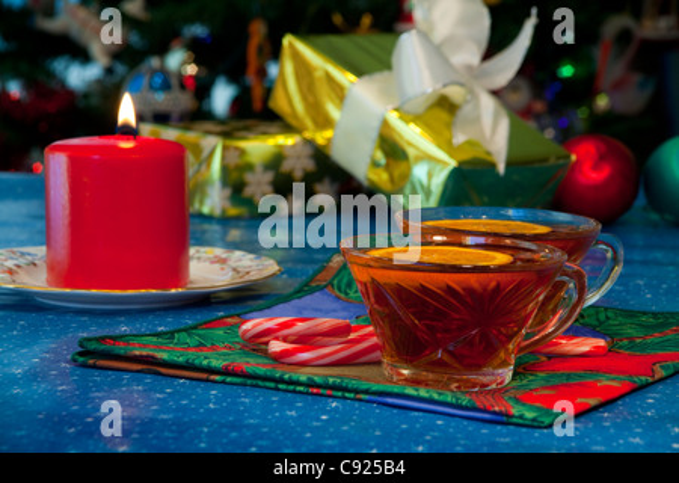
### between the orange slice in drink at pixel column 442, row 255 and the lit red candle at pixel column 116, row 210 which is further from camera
the lit red candle

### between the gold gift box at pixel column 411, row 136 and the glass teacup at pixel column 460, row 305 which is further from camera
the gold gift box

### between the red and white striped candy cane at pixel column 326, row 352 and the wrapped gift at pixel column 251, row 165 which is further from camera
the wrapped gift

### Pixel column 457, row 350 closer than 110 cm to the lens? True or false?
true

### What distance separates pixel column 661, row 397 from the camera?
about 61.4 cm

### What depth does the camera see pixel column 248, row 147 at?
about 116.1 cm

